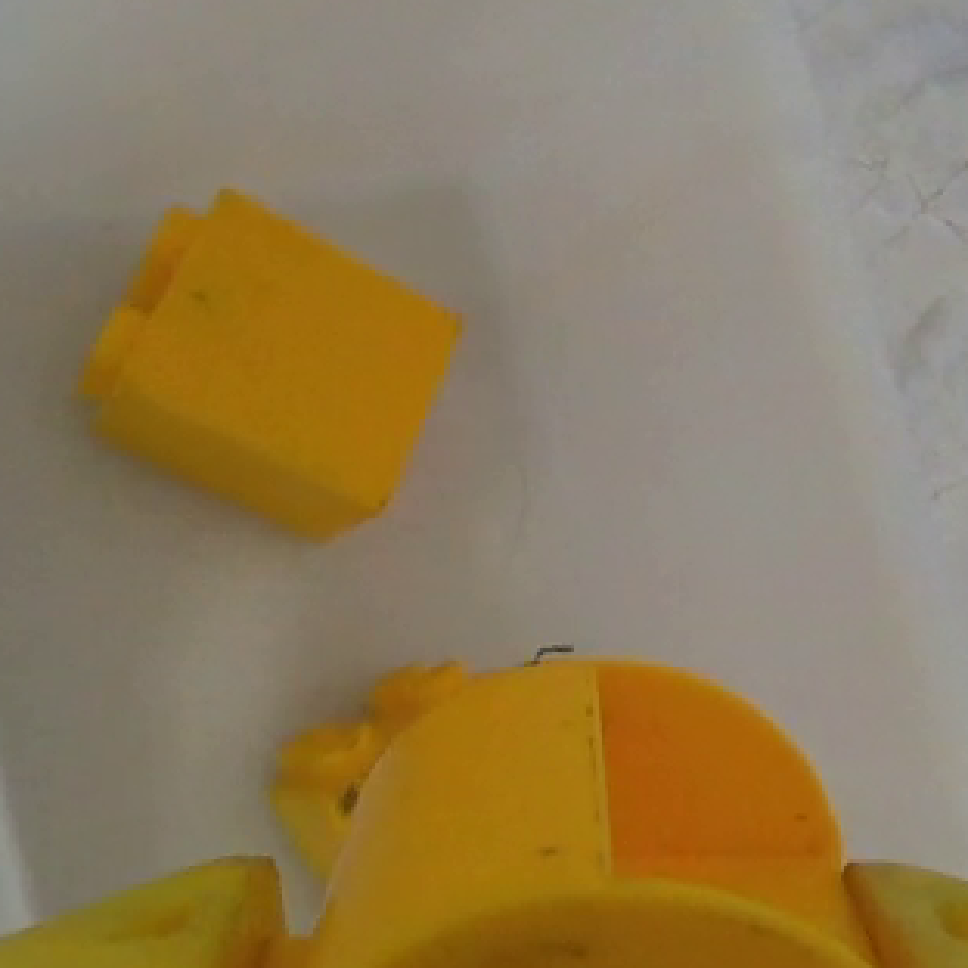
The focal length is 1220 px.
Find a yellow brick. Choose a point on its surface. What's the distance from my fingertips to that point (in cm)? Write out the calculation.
Where the fingertips would meet: pixel (566, 933), depth ≈ 9.3 cm
Yellow brick: pixel (268, 367), depth ≈ 16.1 cm
Ahead = object depth - fingertip depth = 16.1 - 9.3 = 6.8 cm
Right of the fingertips ≈ -3.9 cm
Down from the fingertips ≈ -4.9 cm
Straight-line distance = √(ahead² + right² + down²) = √(6.8² + (-3.9)² + (-4.9)²) = 9.2 cm
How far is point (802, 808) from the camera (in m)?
0.082
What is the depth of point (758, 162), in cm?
16.0
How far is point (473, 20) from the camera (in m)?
0.152
